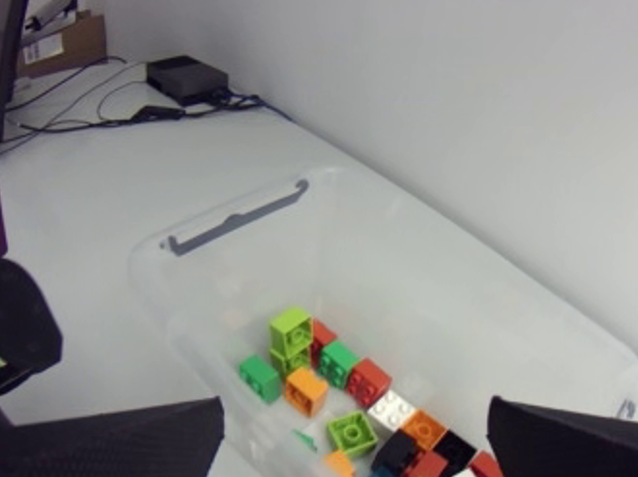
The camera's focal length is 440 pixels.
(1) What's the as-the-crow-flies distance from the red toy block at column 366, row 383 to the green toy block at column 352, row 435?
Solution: 4.7 centimetres
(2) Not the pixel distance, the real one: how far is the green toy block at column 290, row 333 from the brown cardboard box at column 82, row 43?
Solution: 208.3 centimetres
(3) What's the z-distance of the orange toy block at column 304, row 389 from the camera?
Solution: 35.5 centimetres
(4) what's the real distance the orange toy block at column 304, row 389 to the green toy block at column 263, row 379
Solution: 3.5 centimetres
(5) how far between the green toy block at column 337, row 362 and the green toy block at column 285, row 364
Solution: 4.5 centimetres
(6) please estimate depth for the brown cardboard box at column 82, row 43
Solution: 150.1 centimetres
